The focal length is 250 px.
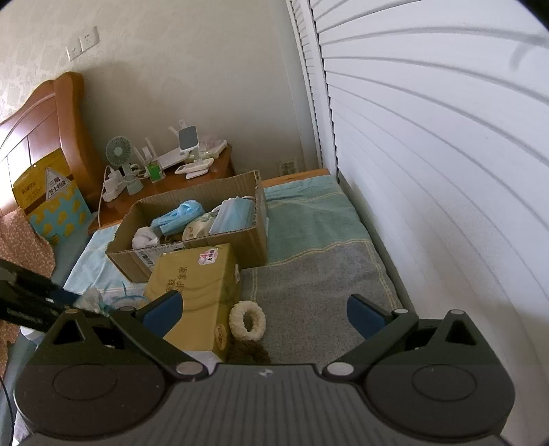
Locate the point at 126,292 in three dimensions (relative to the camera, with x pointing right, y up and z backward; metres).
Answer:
(-0.216, -0.089, -0.347)

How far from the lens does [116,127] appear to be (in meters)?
0.880

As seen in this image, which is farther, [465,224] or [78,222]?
[78,222]

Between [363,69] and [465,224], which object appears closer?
[465,224]

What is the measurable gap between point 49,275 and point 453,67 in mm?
986

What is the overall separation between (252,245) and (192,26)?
90.2 centimetres

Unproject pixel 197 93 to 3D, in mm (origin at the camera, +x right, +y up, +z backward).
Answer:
(-261, 540, -844)

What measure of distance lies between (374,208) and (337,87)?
200 mm

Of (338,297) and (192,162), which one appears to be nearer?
(338,297)

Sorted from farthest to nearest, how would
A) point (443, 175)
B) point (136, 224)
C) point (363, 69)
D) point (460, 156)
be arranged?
point (136, 224), point (363, 69), point (443, 175), point (460, 156)

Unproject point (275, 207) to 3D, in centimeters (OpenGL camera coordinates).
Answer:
(1.5, 4.6, -41.4)

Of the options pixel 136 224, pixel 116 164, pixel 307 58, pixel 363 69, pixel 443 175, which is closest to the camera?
pixel 443 175

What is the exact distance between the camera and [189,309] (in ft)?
0.714

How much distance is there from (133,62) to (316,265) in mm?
1015

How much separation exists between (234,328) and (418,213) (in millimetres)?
198

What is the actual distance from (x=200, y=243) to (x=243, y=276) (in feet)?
0.223

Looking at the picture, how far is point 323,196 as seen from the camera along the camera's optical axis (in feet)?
1.347

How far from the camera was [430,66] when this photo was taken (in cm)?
11.3

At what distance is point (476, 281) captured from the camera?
0.120 m

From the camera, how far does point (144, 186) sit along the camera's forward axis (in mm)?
840

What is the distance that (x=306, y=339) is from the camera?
0.228 meters

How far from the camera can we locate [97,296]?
22.6cm

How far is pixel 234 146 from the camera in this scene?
0.988m
